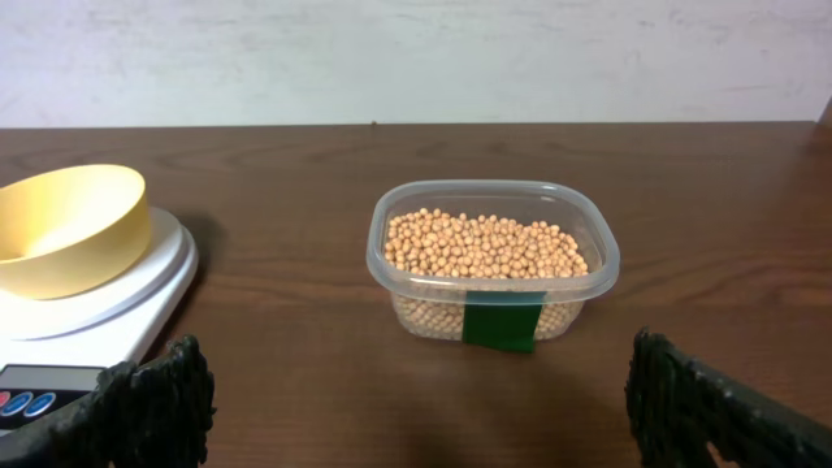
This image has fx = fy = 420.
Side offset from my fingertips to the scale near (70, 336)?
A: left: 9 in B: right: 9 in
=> A
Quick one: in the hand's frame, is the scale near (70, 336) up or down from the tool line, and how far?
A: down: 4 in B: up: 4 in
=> A
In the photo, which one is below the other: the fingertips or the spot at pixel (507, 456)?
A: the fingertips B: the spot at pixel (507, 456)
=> B
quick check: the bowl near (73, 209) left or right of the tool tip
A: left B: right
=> A
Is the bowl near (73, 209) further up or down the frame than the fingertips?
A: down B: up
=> B
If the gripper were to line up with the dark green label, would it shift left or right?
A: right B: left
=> A
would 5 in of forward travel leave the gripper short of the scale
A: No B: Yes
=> B
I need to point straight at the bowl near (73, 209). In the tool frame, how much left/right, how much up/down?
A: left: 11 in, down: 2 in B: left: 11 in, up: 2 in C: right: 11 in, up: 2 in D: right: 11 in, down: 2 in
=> A
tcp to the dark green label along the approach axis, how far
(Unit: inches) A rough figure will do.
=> 6 in.
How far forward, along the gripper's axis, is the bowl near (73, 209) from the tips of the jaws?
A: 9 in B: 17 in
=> A
